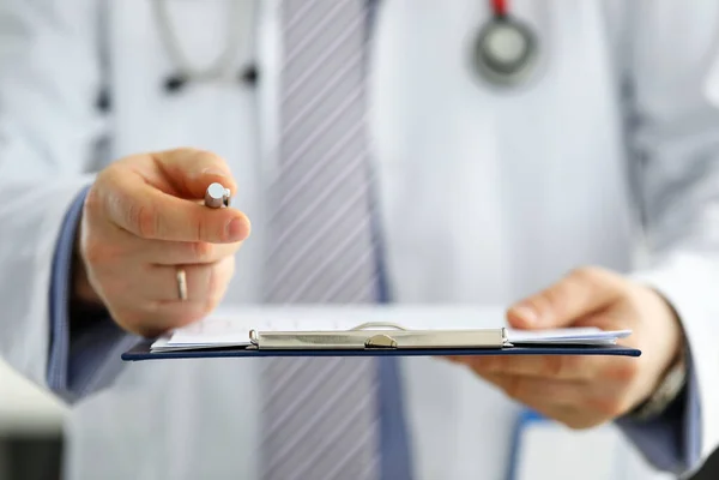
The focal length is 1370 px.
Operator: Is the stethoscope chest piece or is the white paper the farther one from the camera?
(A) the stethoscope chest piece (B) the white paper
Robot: (A) the stethoscope chest piece
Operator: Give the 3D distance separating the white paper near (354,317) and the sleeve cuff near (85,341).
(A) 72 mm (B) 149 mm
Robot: (B) 149 mm
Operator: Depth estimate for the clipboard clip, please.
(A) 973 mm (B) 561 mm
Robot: (B) 561 mm
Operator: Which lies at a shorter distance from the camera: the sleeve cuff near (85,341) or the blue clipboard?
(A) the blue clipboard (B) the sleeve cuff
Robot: (A) the blue clipboard
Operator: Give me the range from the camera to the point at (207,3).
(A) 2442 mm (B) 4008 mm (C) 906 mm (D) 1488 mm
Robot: (C) 906 mm
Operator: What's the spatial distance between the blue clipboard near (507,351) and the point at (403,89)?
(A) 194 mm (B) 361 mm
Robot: (B) 361 mm
